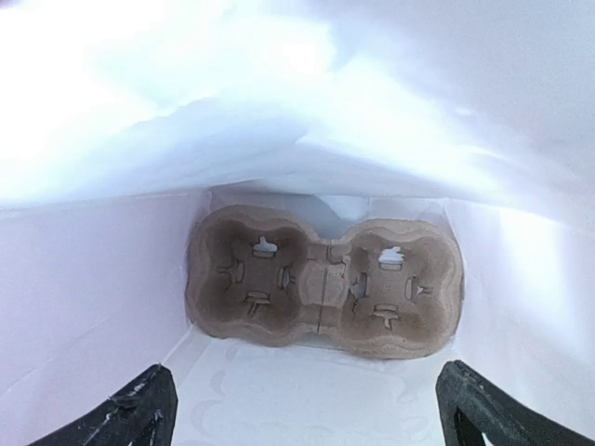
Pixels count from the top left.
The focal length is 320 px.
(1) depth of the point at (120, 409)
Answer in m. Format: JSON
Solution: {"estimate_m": 0.063}
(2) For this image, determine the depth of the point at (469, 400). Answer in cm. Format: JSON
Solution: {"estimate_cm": 7.0}
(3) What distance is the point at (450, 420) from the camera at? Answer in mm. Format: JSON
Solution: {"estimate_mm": 79}
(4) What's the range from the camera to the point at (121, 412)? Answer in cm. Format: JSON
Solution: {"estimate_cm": 6.2}
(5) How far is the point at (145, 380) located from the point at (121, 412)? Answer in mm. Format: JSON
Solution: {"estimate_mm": 16}
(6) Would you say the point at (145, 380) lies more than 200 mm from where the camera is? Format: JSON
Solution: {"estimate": false}
